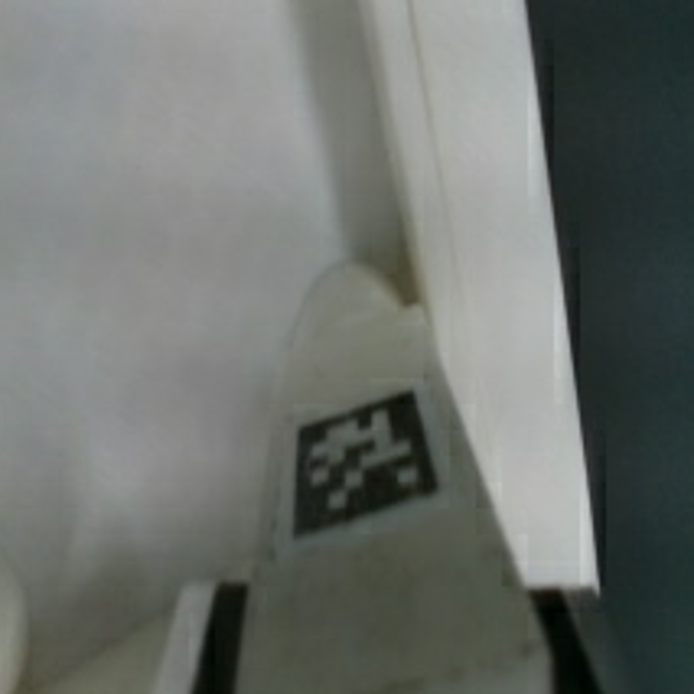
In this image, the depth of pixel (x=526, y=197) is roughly 4 inches.
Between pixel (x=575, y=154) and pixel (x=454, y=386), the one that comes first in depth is pixel (x=454, y=386).
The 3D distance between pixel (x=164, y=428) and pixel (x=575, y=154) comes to 5 inches.
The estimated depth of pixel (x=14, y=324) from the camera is 5 inches.
